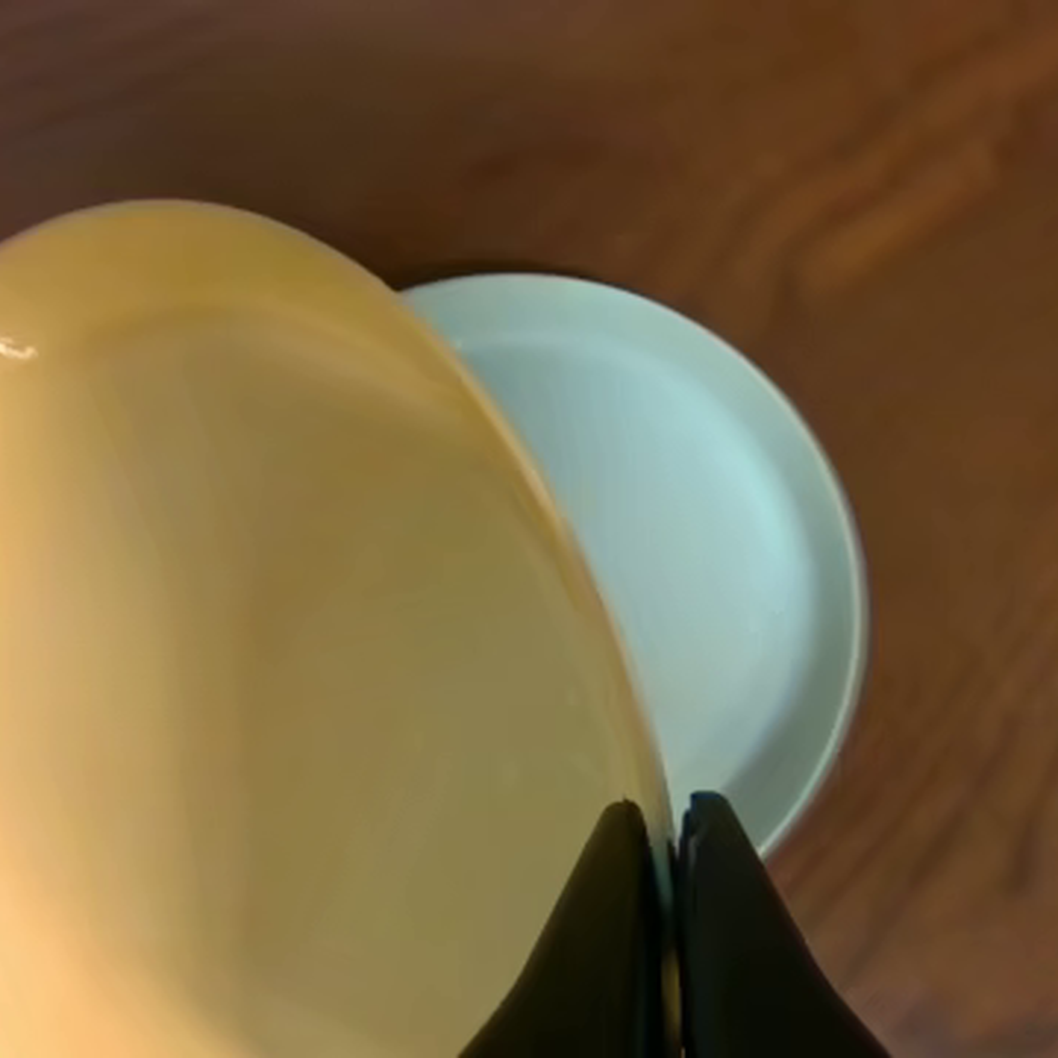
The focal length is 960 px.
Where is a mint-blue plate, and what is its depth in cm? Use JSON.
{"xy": [709, 530], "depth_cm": 28.6}
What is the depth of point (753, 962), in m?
0.062
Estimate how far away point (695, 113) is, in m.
0.342
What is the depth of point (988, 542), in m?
0.304
